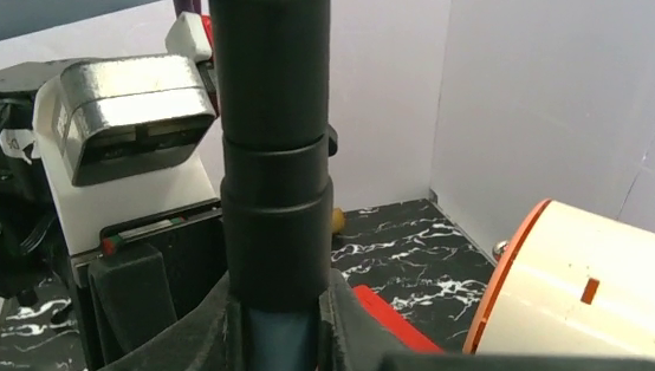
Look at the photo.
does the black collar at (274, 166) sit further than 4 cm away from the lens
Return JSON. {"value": true}
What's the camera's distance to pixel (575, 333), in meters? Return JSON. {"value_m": 0.358}
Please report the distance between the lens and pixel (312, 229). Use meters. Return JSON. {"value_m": 0.111}
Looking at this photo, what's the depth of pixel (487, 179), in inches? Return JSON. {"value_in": 32.6}
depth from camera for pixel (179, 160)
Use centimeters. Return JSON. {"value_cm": 18.4}
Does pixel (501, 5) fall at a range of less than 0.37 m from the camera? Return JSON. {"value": false}
